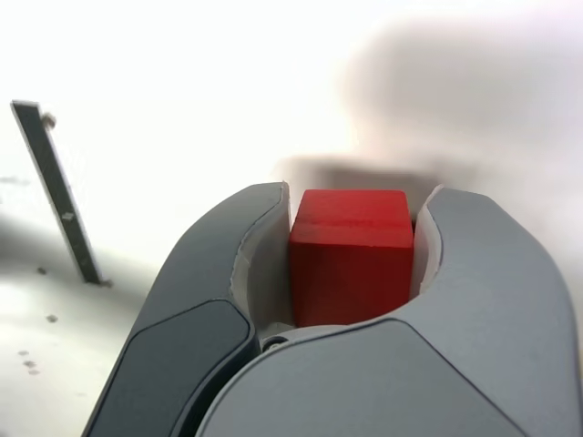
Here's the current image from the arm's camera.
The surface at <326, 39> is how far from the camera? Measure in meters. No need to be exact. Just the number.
0.16
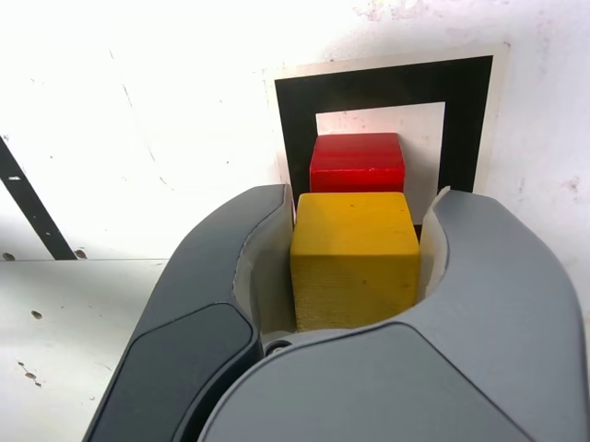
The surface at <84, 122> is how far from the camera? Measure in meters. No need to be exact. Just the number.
0.20
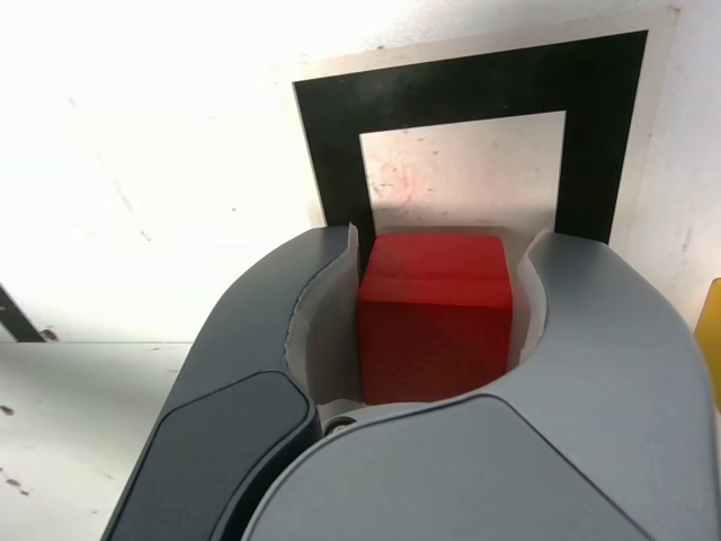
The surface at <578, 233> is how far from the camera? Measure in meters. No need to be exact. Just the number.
0.15
